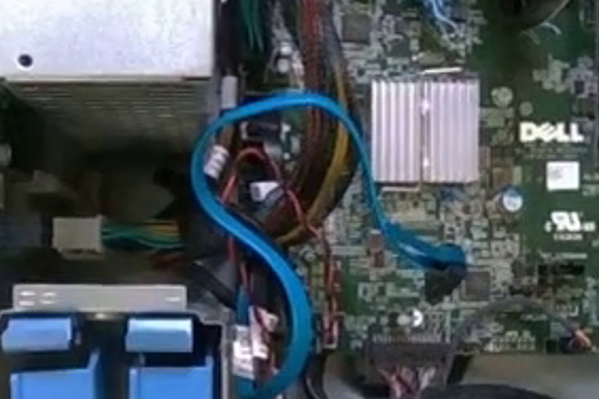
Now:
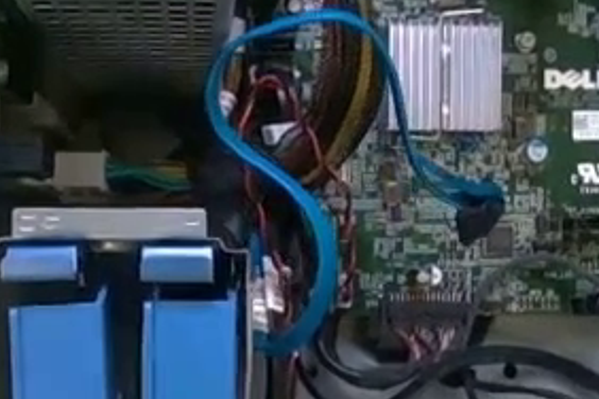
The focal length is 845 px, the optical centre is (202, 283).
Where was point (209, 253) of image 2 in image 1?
[188, 326]
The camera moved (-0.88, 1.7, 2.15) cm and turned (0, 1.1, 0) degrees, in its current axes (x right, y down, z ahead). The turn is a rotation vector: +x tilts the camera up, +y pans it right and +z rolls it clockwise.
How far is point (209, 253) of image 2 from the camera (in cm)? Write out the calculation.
In image 1: (188, 326)
Lens distortion: small
Without the rotation = (188, 326) rotated by (0, -1.1, 0) degrees = (172, 326)
Disparity in y = 326 − 253 = 73 px
Pixels from centre = 326 − 283 = 43 px
Depth = (focal length × move down − pixels from centre × move ahead) / disparity = (845 × 1.7 − 43 × 2.15) / 73 = (1436.5 − 92.45) / 73 = 1344.05 / 73 = 18.4 cm
